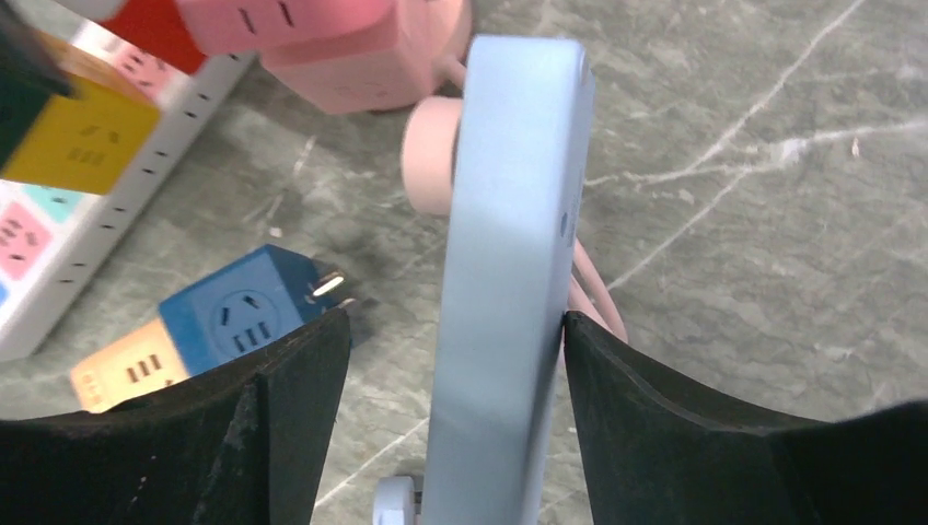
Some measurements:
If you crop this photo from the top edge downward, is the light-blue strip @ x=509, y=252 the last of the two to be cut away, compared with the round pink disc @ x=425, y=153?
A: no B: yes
B: yes
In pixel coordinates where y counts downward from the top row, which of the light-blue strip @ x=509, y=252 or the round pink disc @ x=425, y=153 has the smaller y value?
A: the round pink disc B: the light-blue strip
A: the round pink disc
